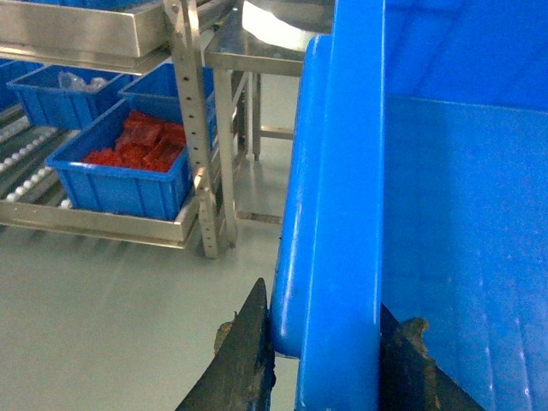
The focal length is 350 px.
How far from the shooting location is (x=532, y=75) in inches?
10.03

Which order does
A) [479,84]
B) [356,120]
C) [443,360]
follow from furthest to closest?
[479,84], [443,360], [356,120]

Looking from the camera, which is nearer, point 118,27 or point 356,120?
point 356,120

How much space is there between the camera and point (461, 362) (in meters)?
0.21

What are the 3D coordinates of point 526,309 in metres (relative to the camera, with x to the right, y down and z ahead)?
(0.162, 0.064, 0.226)

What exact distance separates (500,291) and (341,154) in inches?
8.35

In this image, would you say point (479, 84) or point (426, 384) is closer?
point (426, 384)

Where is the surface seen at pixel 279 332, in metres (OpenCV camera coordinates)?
(0.000, 0.027, 0.077)

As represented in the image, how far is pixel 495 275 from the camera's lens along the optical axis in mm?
236

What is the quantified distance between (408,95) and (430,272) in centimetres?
14.8

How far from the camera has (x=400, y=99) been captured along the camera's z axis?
28.5 centimetres

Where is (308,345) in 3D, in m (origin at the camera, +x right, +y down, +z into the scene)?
(0.006, 0.027, 0.070)

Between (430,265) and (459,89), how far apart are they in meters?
0.15

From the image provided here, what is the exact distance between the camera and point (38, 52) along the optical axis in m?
0.66

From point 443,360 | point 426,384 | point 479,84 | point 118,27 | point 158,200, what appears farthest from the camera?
point 158,200

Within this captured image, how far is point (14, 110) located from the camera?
1.38 m

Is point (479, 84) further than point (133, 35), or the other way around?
point (133, 35)

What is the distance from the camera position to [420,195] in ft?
0.84

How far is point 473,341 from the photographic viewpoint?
219mm

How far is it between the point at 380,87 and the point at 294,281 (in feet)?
0.18

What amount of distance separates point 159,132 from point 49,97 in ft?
1.53

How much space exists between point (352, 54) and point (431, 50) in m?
0.19

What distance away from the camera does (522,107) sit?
283mm
